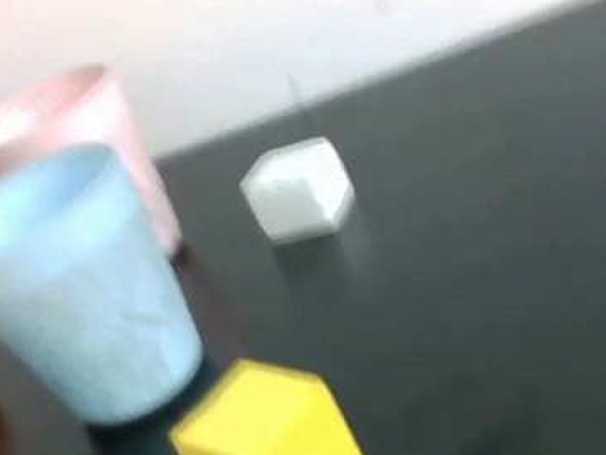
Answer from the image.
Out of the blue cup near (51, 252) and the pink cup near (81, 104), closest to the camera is the blue cup.
